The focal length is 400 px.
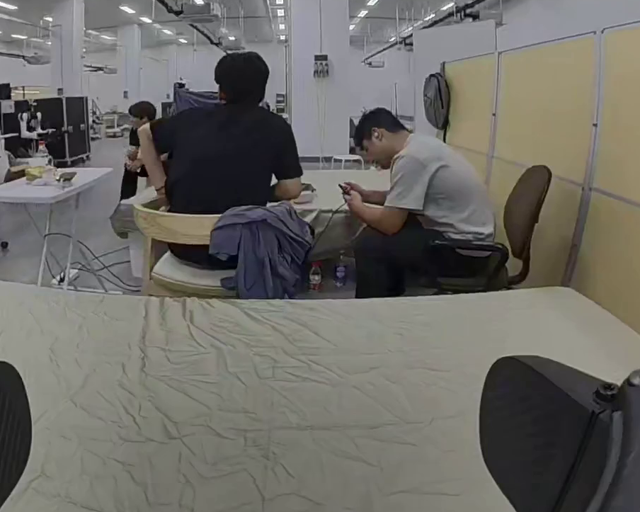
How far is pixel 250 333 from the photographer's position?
3.262 ft

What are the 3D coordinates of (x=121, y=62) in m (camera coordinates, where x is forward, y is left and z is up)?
(6.368, 3.779, 3.601)

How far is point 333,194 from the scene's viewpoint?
2.358 metres

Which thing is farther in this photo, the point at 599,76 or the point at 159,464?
the point at 599,76

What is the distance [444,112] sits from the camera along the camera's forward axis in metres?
2.968

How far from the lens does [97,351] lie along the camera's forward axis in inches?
33.08

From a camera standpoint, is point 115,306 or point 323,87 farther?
point 323,87

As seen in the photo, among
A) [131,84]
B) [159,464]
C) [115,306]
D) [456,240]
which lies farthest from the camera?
[131,84]

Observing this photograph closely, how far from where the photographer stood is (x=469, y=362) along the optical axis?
888 millimetres

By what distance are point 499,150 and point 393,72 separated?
16.816ft

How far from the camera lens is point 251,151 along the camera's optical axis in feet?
4.288

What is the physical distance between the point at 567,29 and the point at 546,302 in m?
6.906

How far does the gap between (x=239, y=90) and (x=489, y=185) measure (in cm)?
176.2

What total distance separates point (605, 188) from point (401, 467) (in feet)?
4.603

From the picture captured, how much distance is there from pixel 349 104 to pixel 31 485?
252.41 inches

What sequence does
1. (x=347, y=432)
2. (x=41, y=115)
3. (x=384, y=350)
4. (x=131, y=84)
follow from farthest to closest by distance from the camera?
1. (x=131, y=84)
2. (x=41, y=115)
3. (x=384, y=350)
4. (x=347, y=432)

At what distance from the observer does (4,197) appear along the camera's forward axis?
1289 millimetres

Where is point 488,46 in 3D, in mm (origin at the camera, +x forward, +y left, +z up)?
(2855, -1462, 1639)

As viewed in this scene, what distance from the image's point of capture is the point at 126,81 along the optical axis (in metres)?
6.354

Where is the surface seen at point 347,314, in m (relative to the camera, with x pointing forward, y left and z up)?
(1.101, -0.078, -0.159)

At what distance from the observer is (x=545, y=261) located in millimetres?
1809

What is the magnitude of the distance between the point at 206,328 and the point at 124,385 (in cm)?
28.4
